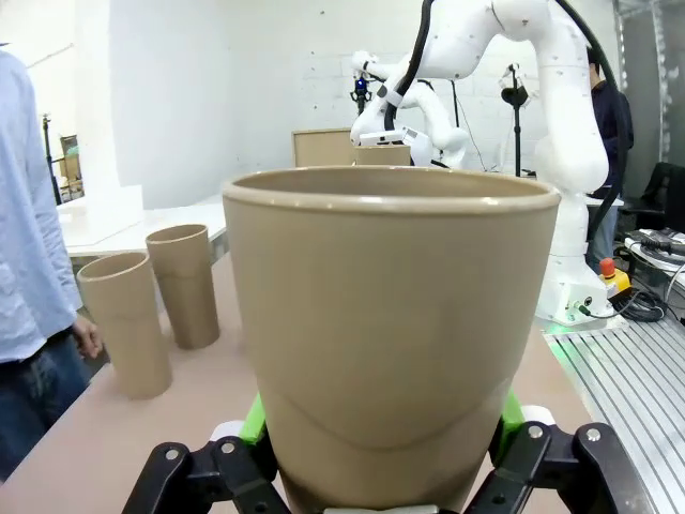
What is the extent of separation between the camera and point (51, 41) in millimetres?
2571

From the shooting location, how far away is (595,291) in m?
0.748

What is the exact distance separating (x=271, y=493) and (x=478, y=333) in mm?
58

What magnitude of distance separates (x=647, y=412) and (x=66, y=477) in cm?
79.4

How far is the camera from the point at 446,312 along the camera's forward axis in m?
0.063

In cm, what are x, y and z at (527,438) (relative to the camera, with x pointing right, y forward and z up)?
(4.8, 8.7, -4.6)

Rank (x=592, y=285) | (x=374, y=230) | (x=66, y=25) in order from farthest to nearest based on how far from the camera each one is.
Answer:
1. (x=66, y=25)
2. (x=592, y=285)
3. (x=374, y=230)

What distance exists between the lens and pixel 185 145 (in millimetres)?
2333

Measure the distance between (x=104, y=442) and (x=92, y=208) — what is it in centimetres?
105.0

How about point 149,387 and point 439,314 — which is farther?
point 149,387

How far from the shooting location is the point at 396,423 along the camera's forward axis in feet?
0.241

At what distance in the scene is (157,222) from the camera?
4.510ft

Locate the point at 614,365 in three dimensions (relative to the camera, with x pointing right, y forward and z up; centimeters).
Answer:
(51.9, 59.8, -19.5)

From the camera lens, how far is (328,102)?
3.146m

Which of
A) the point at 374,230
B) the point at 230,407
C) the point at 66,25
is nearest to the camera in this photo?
the point at 374,230

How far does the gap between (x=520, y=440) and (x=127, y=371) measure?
42.7cm

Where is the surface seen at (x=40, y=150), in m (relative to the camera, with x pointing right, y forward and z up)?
(-0.593, 0.570, 0.221)

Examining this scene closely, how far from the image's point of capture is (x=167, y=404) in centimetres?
39.8

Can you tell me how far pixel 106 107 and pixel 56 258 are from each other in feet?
4.466

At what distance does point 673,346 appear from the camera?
1.979 feet

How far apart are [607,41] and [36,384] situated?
14.813 feet

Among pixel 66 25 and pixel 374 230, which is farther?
pixel 66 25

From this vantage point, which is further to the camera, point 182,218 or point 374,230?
point 182,218
